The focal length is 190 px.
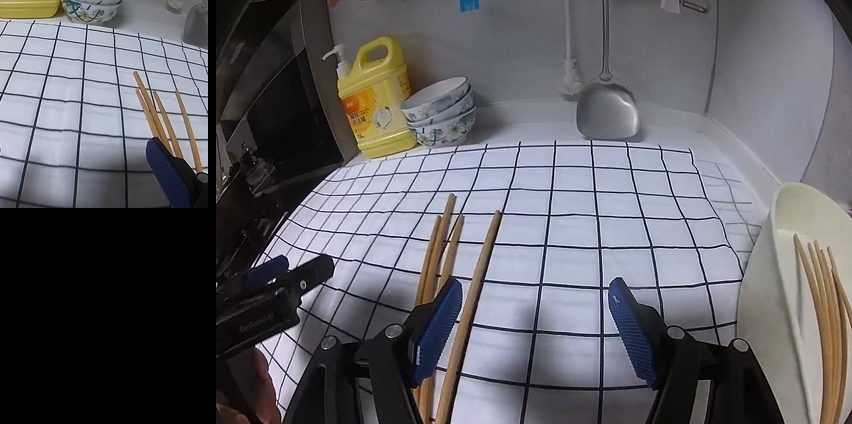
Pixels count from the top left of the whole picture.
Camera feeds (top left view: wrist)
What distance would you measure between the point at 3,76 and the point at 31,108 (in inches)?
2.60

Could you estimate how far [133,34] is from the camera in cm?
31.7

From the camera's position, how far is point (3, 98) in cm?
18.9

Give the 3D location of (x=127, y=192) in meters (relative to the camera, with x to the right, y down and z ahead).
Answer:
(0.025, 0.083, 0.158)

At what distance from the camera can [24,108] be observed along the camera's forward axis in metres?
0.19

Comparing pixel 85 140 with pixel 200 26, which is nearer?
pixel 85 140

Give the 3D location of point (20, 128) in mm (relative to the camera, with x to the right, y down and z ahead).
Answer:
(-83, 27, 173)

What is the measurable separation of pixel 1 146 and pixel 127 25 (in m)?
0.34

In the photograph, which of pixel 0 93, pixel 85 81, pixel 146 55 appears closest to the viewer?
pixel 0 93

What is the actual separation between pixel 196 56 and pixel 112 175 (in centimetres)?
29.2

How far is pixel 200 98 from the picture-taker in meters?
0.27

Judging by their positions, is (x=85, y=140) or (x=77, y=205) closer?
(x=77, y=205)

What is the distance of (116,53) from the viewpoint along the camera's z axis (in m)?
0.28

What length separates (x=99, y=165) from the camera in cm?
17.0

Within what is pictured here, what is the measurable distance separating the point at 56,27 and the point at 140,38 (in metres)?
0.15

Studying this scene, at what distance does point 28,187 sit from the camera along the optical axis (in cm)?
13.9

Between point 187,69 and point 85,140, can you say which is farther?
point 187,69

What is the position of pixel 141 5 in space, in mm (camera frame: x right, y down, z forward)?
(99, -232, 391)

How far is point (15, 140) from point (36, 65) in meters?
0.11

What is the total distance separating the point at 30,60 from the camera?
0.24 m

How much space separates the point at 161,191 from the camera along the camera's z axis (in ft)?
0.54

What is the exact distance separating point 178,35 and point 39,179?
0.42 m

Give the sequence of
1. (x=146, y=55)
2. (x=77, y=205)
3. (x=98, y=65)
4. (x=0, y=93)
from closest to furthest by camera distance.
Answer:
(x=77, y=205) → (x=0, y=93) → (x=98, y=65) → (x=146, y=55)
